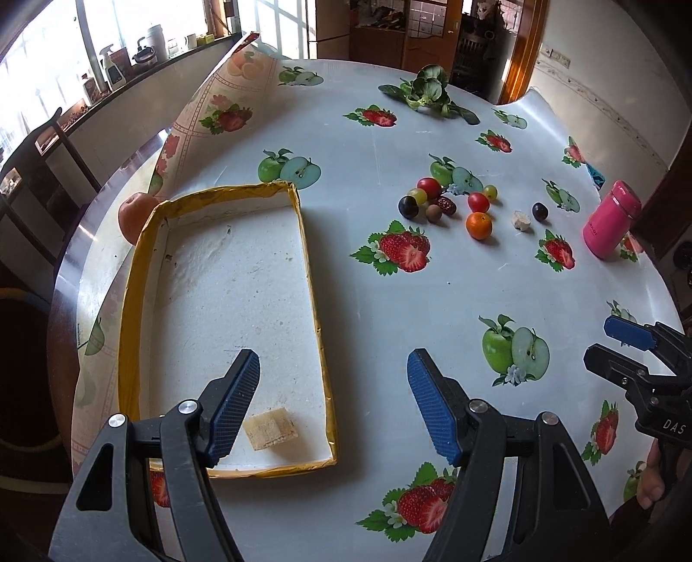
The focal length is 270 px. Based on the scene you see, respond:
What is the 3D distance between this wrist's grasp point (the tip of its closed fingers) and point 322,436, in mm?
111

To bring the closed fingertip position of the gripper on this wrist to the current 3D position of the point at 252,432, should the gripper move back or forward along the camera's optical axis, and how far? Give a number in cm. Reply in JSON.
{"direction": "forward", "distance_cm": 3.8}

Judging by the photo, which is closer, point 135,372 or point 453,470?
point 453,470

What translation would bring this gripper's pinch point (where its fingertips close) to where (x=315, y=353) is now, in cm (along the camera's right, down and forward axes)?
(-1.5, 2.7, 10.0)

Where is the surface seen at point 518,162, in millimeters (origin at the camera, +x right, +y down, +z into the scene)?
(356, -233, 381)

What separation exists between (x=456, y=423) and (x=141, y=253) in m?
0.313

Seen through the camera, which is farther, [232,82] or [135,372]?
[232,82]

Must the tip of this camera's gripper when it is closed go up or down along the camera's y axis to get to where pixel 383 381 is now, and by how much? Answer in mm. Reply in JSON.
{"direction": "down", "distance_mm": 51}

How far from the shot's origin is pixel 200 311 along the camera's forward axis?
0.252 metres

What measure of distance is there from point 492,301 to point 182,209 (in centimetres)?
37.9

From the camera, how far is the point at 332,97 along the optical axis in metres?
0.401

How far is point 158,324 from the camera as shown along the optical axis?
0.242 meters

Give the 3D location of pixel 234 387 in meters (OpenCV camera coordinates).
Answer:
(-0.036, 0.038, 0.087)

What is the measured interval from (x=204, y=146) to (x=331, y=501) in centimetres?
49.7

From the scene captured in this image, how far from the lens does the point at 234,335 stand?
240 millimetres

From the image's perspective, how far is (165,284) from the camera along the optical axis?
10.48 inches

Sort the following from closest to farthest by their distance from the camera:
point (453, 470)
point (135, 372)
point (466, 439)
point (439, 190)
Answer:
point (466, 439)
point (453, 470)
point (135, 372)
point (439, 190)

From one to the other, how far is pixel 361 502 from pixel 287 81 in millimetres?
640

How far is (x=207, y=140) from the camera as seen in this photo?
0.364m

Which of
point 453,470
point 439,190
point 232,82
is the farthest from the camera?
point 232,82

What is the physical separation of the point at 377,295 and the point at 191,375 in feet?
0.655

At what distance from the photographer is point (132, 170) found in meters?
0.461

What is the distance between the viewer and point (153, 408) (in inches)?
7.77

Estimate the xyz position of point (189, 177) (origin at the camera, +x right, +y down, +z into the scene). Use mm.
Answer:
(-224, -166, 350)

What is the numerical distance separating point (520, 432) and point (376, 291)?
0.693 ft

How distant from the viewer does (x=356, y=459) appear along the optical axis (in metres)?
0.185
